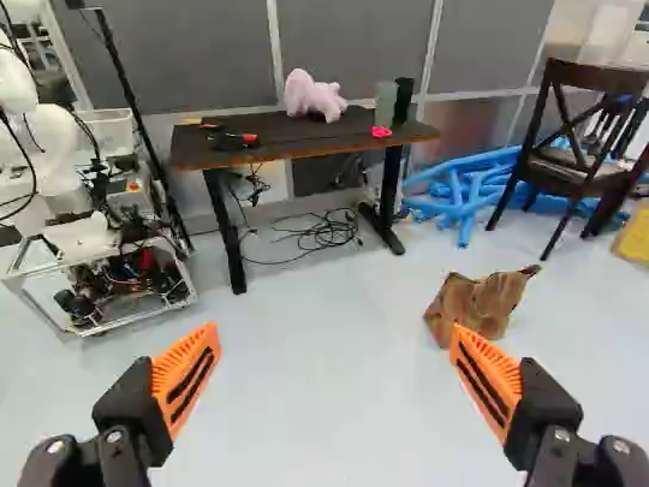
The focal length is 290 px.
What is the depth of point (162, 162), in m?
1.453
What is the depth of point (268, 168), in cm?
167.6
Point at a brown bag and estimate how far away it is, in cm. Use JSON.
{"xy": [481, 304], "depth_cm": 106.5}
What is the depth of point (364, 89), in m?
1.589
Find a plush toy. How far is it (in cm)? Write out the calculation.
Location: (307, 96)
Endpoints: (285, 90), (345, 100)
Apparent size = √((345 − 285)² + (100 − 90)²) = 61 px
Actual size ≈ 28.1 cm
Depth = focal length × actual size ÷ apparent size = 290 × 28.1 ÷ 61 = 133.6 cm
